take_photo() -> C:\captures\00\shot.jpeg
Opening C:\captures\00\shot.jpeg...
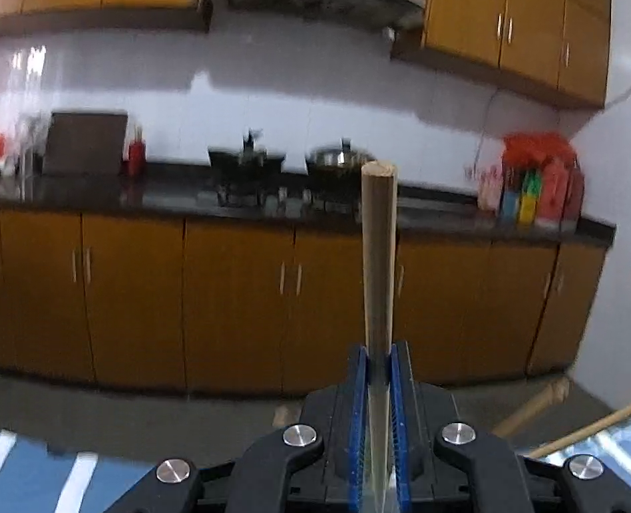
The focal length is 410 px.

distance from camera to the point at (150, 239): 1.31 metres
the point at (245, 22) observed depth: 1.66 metres
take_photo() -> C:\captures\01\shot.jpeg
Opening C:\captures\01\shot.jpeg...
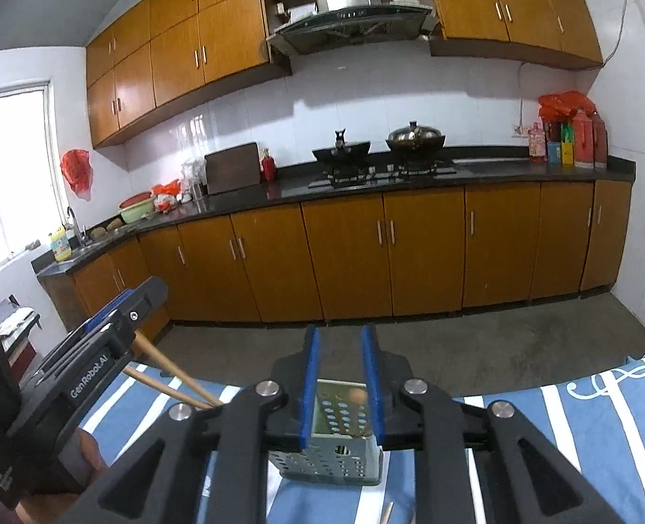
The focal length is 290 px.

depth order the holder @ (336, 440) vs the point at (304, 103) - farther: the point at (304, 103)
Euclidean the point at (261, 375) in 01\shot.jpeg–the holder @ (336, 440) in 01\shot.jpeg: 1.24 metres
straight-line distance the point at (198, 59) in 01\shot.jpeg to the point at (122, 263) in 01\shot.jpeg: 1.29 metres
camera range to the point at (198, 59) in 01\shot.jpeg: 1.24 metres
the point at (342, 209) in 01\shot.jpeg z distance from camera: 1.29 metres
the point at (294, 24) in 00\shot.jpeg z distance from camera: 1.70 metres
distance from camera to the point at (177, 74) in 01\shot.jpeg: 1.30 metres
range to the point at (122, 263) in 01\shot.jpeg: 1.45 metres
